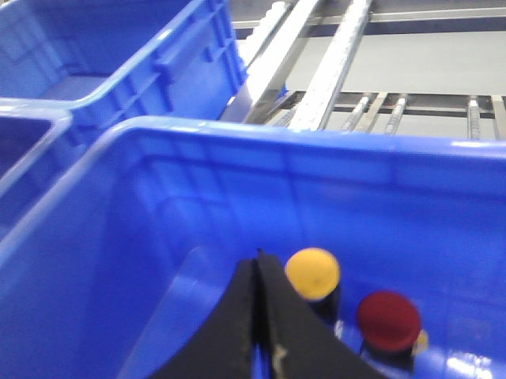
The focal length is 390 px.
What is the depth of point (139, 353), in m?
0.340
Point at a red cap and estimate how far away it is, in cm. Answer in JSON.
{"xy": [389, 321], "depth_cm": 24.3}
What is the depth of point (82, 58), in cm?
74.6
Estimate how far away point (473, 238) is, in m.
0.254
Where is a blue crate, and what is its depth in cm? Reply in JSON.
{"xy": [116, 266], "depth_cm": 31.5}
